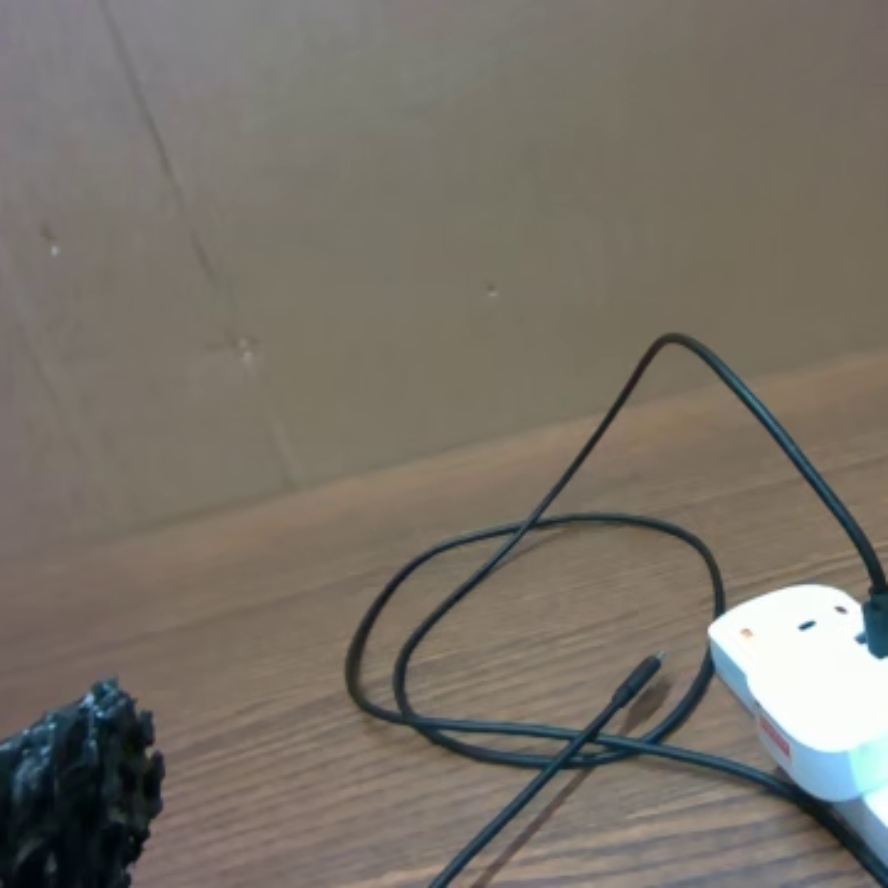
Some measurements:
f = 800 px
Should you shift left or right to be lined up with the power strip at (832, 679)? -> I'm going with right.
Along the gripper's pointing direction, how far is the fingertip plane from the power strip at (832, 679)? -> Approximately 14 cm.
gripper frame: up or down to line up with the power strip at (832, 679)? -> Move the gripper down.
